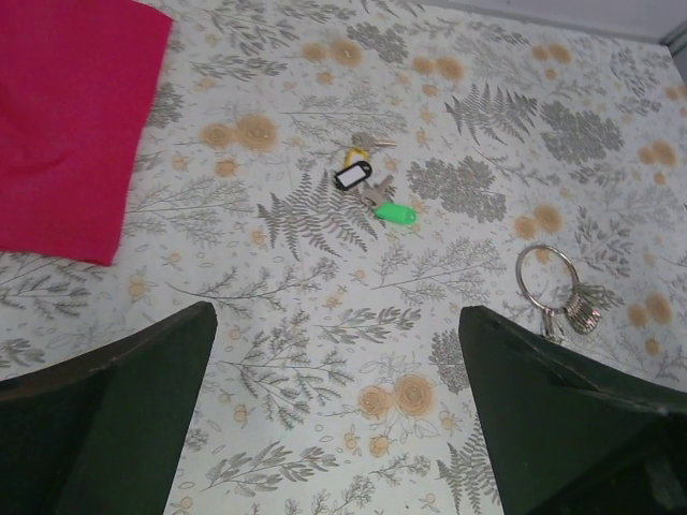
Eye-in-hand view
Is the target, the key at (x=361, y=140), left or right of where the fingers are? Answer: Hmm, right.
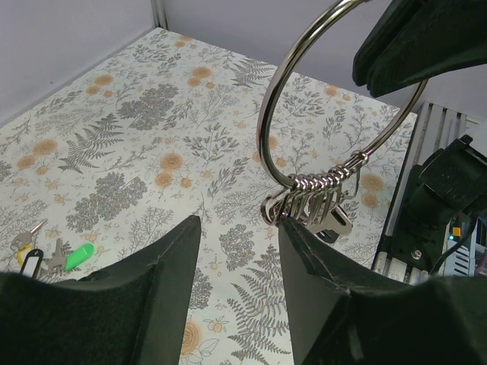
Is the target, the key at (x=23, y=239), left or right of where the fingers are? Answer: Hmm, left.
